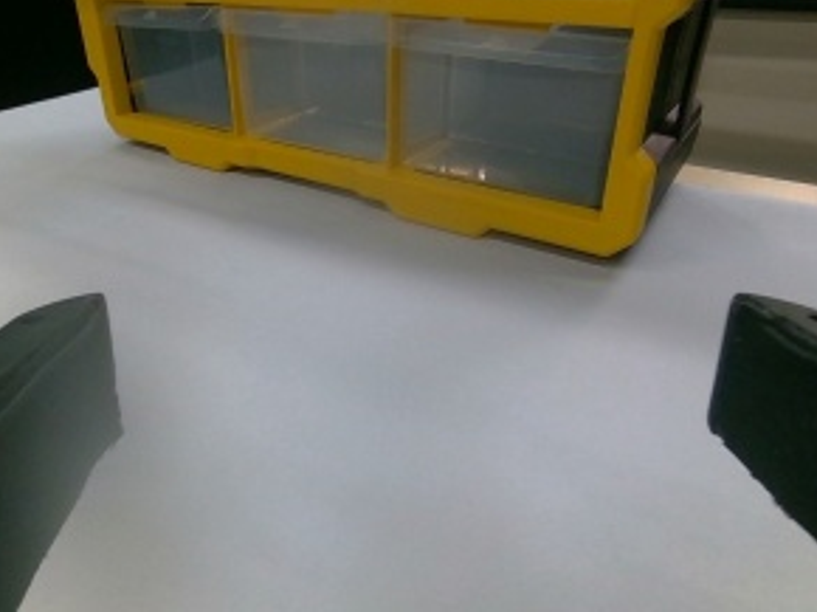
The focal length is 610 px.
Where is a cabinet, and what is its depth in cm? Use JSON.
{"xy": [395, 80], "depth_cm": 32.4}
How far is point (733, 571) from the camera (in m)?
0.156
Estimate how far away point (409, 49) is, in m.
0.306
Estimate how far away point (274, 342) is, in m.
0.248
